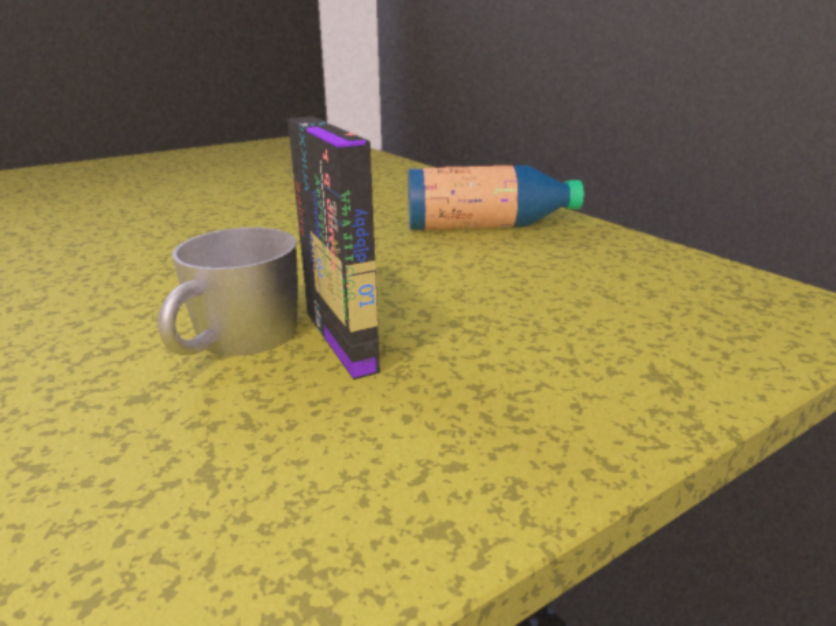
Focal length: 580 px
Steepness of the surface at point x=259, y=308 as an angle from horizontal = 85°
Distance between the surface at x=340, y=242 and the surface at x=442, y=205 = 27.2 cm
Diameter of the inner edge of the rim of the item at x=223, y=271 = 7.6 cm
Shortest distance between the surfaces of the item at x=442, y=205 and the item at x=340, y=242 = 17.5 cm
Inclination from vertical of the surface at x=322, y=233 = 0°
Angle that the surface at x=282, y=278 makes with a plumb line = 3°
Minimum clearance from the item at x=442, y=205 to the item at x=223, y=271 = 19.0 cm
